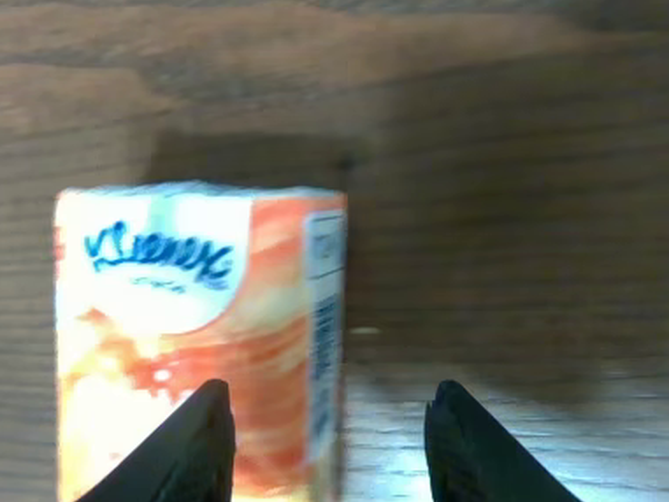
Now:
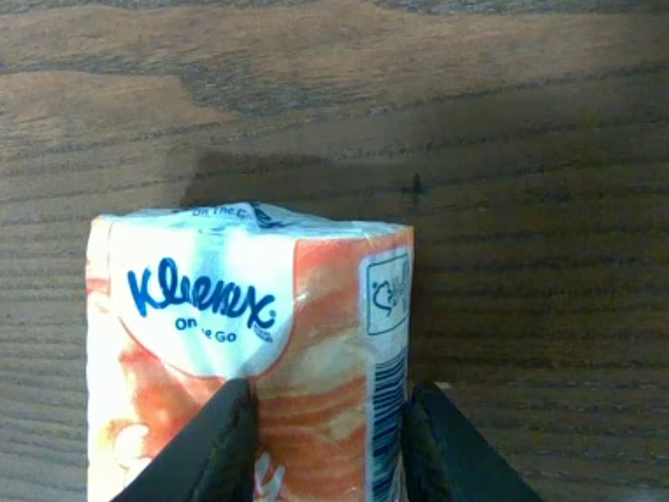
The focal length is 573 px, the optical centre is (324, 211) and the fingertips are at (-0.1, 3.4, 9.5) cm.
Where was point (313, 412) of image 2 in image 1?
[261, 352]
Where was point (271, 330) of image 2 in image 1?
[223, 279]
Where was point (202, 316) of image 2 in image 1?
[154, 270]
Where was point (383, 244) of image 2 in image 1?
[324, 204]
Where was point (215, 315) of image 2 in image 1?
[166, 268]
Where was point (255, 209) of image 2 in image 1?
[206, 182]
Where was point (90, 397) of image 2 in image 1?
[59, 358]
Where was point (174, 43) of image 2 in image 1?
[130, 38]
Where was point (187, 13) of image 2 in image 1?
[141, 12]
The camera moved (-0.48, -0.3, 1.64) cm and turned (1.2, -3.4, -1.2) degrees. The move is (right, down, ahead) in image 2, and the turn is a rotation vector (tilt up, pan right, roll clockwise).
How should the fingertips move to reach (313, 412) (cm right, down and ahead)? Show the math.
Same point in image 1: (261, 352)
Lens distortion: small
Corrected for the turn = (261, 352) rotated by (-1.2, 3.4, 1.2) degrees = (292, 363)
Parallax in y = 363 - 412 = -49 px
Pixels from centre = 363 - 211 = 152 px
Depth = (focal length * move down - pixels from centre * move ahead) / parallax = (573 * (-0.3) - 152 * 1.64) / (-49) = (-171.9 - 249.28) / (-49) = -421.18 / (-49) = 8.6 cm
Right of the camera = (x - centre x) * depth / focal length = (313 - 324) * 8.6 / 573 = -0.2 cm
Down from the camera = (y - centre y) * depth / focal length = (412 - 211) * 8.6 / 573 = 3.0 cm
From the fingertips = (right, down, depth) - fingertips = (-0.2, 3.0, 8.6) - (-0.1, 3.4, 9.5) = (-0.1, -0.4, -0.9) cm
Between the fingers? yes
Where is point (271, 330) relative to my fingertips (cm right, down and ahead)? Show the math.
Same point in image 1: (223, 279)
Lens distortion: small
Corrected for the turn = (223, 279) rotated by (-1.2, 3.4, 1.2) degrees = (256, 289)
Parallax in y = 289 - 330 = -41 px
Pixels from centre = 289 - 211 = 78 px
Depth = (focal length * move down - pixels from centre * move ahead) / parallax = (573 * (-0.3) - 78 * 1.64) / (-41) = (-171.9 - 127.92) / (-41) = -299.82 / (-41) = 7.3 cm
Right of the camera = (x - centre x) * depth / focal length = (271 - 324) * 7.3 / 573 = -0.7 cm
Down from the camera = (y - centre y) * depth / focal length = (330 - 211) * 7.3 / 573 = 1.5 cm
From the fingertips = (right, down, depth) - fingertips = (-0.7, 1.5, 7.3) - (-0.1, 3.4, 9.5) = (-0.6, -1.9, -2.2) cm
Between the fingers? no
